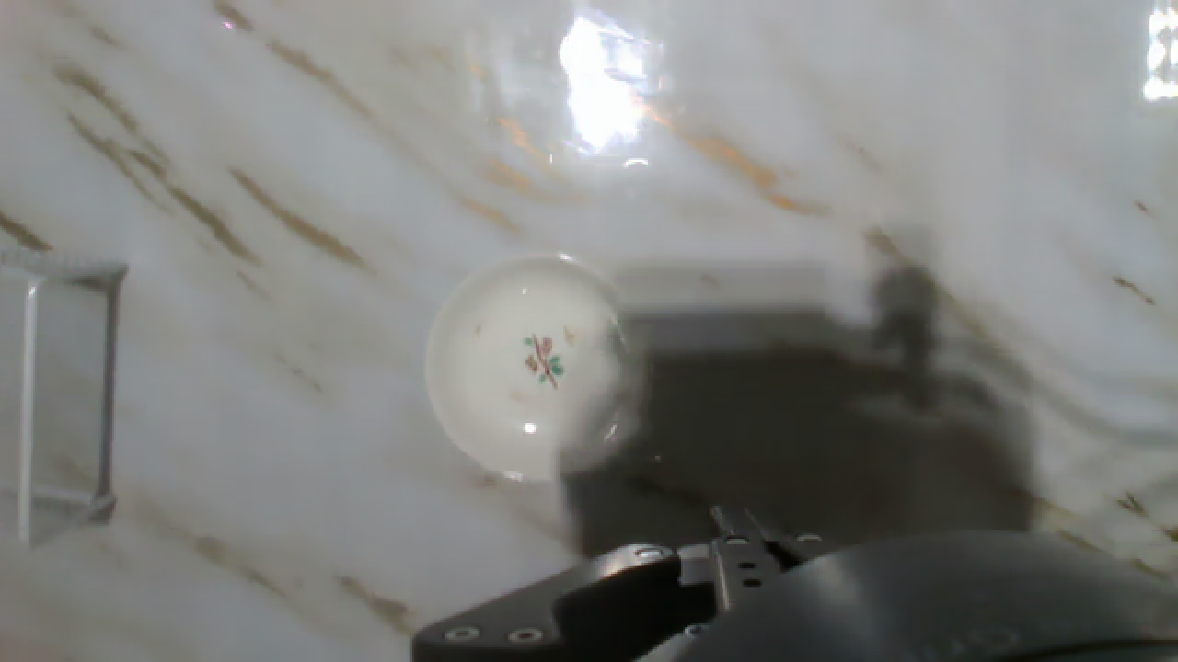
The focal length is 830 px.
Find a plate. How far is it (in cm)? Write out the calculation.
Position in the image: (525, 352)
Endpoints: (527, 258), (527, 479)
Span in the image = 479 − 258 = 221 px
Physical span ≈ 10.2 cm
Depth = focal length × physical span / span in the image = 830 × 10.2 / 221 = 38.3 cm
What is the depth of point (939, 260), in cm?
37.9
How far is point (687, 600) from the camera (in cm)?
13.3
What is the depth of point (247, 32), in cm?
36.8
